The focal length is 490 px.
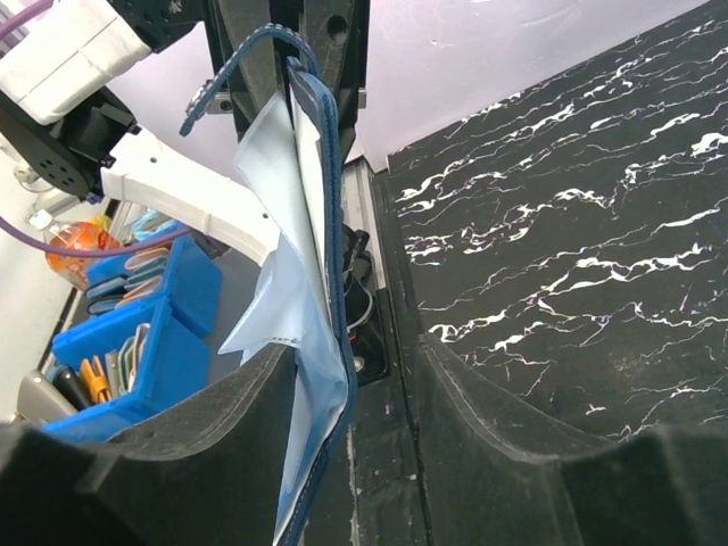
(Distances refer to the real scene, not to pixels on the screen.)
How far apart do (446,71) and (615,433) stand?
548 millimetres

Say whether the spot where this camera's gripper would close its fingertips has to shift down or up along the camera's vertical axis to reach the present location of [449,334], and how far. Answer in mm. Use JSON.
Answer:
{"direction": "down", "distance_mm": 47}

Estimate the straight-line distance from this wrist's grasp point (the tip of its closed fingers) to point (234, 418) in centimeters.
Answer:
6.9

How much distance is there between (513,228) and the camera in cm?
58.3

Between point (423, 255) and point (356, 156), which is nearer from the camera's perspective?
point (423, 255)

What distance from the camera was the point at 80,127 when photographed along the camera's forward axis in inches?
17.92

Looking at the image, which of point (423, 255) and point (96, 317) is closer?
point (423, 255)

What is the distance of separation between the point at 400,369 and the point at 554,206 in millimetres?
260

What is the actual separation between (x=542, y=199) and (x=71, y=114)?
507 mm

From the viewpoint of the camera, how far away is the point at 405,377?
532 millimetres

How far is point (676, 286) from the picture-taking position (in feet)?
1.475

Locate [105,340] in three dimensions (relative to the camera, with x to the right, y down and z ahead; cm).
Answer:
(-35.0, 9.2, 66.1)

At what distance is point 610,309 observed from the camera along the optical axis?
46.4 centimetres

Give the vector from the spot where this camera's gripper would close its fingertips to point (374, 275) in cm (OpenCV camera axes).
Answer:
(2.3, -1.5, 49.4)

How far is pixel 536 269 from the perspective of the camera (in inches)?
20.96

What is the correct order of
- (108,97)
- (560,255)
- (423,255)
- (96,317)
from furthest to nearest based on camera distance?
(96,317), (423,255), (560,255), (108,97)

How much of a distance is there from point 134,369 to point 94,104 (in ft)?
0.994

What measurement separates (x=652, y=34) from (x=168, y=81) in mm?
683

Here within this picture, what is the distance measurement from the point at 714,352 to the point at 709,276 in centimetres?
7.6

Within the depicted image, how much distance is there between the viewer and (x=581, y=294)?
1.601 ft

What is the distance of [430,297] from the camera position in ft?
1.886

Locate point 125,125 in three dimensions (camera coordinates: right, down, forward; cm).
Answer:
(-23.4, -14.4, 48.1)

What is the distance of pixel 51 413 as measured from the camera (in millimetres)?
604

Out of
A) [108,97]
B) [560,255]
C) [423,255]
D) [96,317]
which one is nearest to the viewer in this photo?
[108,97]

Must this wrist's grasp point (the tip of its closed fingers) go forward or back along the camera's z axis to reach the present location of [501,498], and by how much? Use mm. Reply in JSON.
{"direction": "back", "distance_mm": 97}

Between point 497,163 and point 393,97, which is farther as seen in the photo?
point 393,97

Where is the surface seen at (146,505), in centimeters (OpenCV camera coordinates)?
(-2.2, 2.3, 4.9)
